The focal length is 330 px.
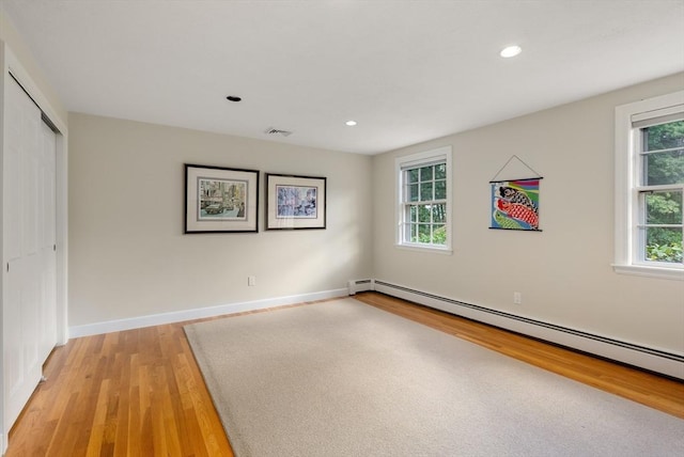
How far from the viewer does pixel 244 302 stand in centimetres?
453

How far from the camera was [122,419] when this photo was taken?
2.07 meters

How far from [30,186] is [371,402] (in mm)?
2850

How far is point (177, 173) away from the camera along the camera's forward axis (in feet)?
13.3

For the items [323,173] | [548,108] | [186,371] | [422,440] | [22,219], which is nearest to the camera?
[422,440]

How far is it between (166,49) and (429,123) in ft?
9.05

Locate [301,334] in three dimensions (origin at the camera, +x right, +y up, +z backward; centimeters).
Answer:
(-43, -115, -358)

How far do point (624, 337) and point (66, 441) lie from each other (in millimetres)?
4124

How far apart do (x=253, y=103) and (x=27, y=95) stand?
1.64 meters

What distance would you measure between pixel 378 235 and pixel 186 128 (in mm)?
3307

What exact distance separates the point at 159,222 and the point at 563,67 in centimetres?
426

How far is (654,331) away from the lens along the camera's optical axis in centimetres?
270

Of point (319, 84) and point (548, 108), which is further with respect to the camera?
point (548, 108)

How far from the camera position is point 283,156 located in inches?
190

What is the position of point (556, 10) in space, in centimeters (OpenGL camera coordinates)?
(118, 120, -182)

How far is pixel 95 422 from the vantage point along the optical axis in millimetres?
2045

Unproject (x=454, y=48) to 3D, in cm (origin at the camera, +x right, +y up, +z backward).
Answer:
(76, 121, -222)

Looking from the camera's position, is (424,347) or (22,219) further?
(424,347)

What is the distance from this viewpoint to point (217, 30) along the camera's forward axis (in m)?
2.02

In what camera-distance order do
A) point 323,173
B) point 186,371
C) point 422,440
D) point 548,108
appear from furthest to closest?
point 323,173
point 548,108
point 186,371
point 422,440

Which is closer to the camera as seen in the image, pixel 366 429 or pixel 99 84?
pixel 366 429

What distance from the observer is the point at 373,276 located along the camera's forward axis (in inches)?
230

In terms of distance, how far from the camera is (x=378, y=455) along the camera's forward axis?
1.75m
